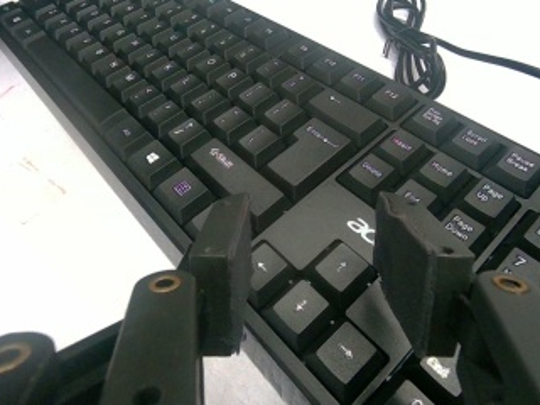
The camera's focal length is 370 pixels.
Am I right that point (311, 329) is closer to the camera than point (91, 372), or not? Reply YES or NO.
NO.
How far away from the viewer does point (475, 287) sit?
About 66 millimeters.
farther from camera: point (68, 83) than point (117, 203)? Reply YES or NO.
YES.
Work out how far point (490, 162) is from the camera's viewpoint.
About 140 millimeters.
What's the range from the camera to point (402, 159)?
About 141 millimeters.
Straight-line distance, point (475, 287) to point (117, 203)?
About 153 millimeters.
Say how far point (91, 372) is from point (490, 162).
About 146 millimeters.
